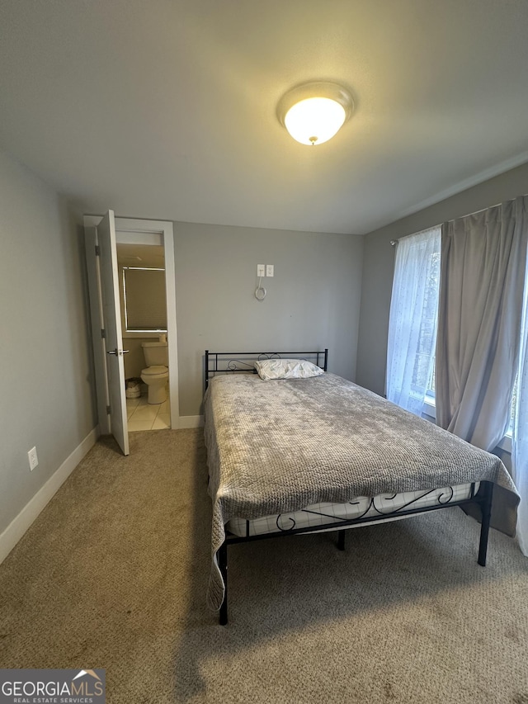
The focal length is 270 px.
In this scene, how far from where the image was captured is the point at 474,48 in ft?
3.42

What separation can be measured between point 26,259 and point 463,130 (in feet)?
9.17

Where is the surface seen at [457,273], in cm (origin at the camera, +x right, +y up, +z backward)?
(152, 62, -215)

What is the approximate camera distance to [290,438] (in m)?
1.53

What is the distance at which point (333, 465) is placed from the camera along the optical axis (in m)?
1.28

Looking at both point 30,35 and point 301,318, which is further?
point 301,318

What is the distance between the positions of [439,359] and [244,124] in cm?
217

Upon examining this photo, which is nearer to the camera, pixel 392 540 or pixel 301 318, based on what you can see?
pixel 392 540

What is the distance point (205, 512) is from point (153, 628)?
28.3 inches

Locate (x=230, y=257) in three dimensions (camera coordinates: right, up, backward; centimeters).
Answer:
(-39, 110, -316)

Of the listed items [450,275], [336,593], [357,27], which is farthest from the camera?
[450,275]

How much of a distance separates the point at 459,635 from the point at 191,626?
3.86 feet

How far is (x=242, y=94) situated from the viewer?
1261 millimetres

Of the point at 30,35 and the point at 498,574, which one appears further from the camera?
the point at 498,574

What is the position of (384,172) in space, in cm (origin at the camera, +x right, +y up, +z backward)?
(86, 128, -195)

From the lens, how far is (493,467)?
1446 millimetres

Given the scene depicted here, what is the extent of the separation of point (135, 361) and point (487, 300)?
15.3ft

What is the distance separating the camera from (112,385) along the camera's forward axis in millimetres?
2873

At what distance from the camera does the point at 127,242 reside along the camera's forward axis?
117 inches

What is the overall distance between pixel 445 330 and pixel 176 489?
2.52 m

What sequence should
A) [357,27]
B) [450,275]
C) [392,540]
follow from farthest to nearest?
[450,275], [392,540], [357,27]

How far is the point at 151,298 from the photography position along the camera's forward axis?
4.66 metres

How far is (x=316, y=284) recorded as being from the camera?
3.42 metres
